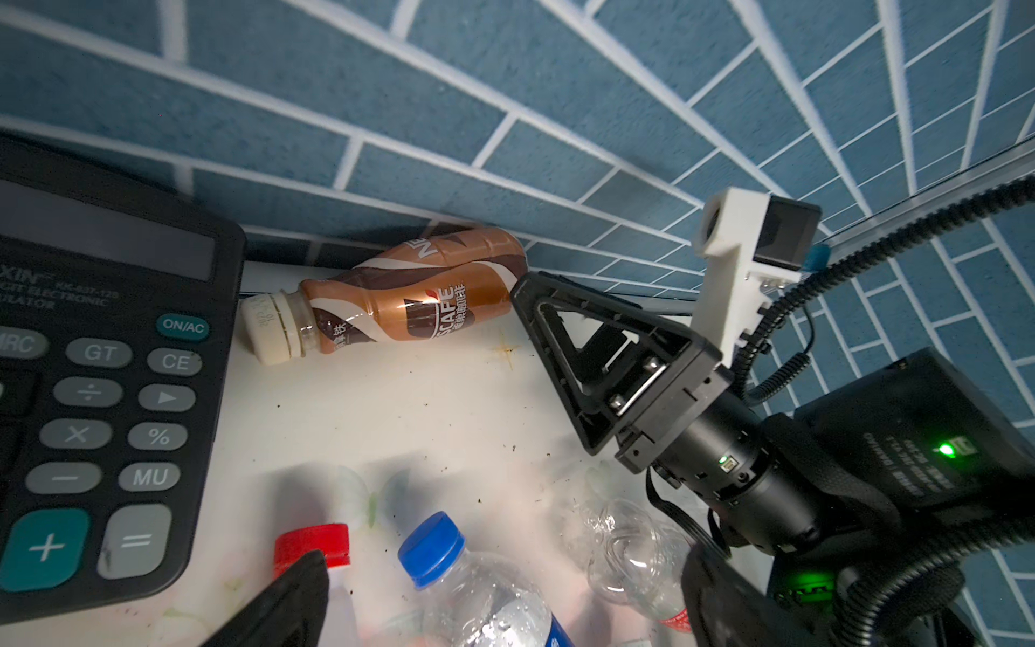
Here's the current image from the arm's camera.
Suppose the camera were aimed squarely at the calculator at (120,266). Which way, right or left, should it pan to center the brown bottle at (436,284)?
a: right
b: left
Answer: a
If a gripper meant to grasp the rightmost of the calculator at (120,266) or the blue-capped bottle at (487,607) in the image slipped onto the other one, which did it end up grasping?
a: the calculator
b: the blue-capped bottle
Answer: a
Cropping away the lower part of the picture bit by bit, which of the blue-capped bottle at (487,607) or the brown bottle at (436,284) is the last to remain?
a: the brown bottle
b: the blue-capped bottle
Answer: a
